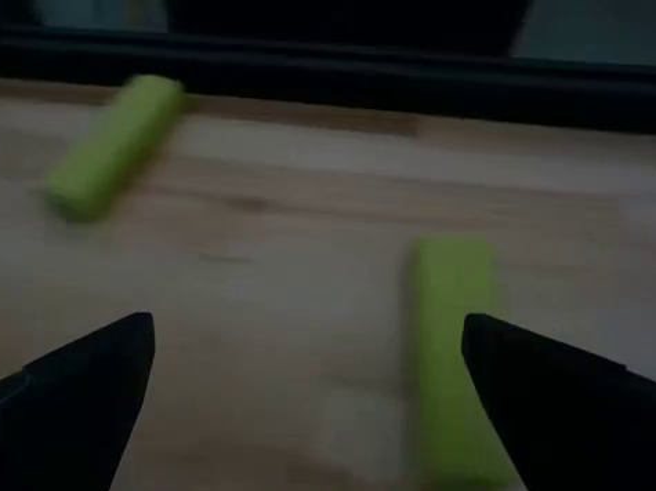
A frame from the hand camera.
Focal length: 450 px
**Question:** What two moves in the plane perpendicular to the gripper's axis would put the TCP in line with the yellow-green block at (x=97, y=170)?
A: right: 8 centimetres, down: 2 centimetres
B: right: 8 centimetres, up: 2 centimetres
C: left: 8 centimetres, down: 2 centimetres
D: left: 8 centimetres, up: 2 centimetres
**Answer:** D: left: 8 centimetres, up: 2 centimetres

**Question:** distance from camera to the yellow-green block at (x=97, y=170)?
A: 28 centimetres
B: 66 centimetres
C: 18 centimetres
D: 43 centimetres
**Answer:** C: 18 centimetres

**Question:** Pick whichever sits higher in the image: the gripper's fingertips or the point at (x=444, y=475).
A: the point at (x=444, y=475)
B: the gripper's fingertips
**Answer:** B: the gripper's fingertips

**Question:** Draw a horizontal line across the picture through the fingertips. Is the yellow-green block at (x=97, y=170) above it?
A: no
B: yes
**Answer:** B: yes

